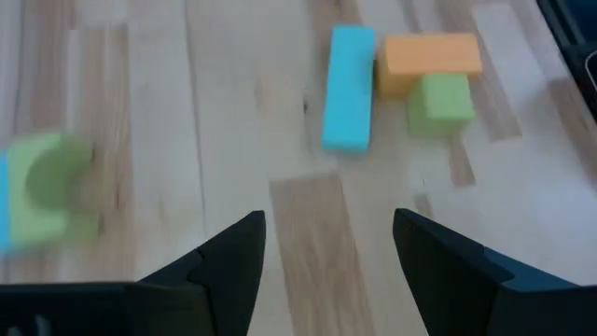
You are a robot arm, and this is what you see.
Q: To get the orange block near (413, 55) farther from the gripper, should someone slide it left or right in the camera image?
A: right
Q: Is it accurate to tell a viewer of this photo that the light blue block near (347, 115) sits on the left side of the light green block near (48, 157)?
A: no
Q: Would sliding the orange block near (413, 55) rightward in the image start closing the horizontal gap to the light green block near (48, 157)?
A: no
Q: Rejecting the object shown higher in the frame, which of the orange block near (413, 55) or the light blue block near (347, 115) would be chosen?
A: the light blue block
